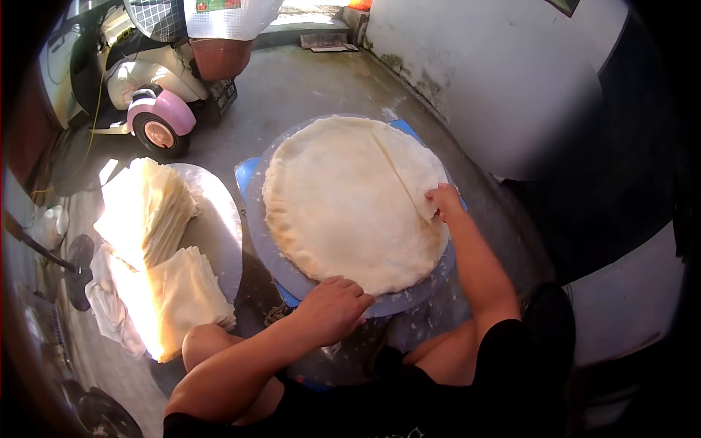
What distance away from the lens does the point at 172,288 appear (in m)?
0.341

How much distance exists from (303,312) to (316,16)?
8.248 ft

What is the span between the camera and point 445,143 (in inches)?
54.33

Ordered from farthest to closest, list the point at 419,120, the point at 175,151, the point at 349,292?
1. the point at 419,120
2. the point at 175,151
3. the point at 349,292

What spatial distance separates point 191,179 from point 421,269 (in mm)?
704

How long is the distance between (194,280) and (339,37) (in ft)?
7.422

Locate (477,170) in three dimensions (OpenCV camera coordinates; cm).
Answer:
(88.2, -25.3, 134.8)

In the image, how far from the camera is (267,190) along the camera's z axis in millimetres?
497

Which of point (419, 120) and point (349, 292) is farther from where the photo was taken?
point (419, 120)

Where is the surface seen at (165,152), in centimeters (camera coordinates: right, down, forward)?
(-91.8, -27.3, 81.8)

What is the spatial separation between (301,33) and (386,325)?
2.223 m

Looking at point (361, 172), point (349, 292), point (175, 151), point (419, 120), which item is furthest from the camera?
point (419, 120)

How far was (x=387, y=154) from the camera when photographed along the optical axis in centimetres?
63.4

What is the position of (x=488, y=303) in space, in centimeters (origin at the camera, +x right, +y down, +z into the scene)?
(22.8, 15.8, 29.4)

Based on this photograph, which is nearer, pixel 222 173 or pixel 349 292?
pixel 349 292

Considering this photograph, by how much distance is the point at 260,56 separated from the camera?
1355mm

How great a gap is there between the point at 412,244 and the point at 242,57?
3.015ft

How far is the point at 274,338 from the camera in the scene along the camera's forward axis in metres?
0.237

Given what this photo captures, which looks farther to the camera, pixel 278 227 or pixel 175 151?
pixel 175 151

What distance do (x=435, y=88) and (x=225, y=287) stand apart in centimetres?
173.3

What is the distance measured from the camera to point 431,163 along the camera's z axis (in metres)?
0.651

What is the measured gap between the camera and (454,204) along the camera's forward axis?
1.539ft

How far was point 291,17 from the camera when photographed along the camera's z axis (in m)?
1.535
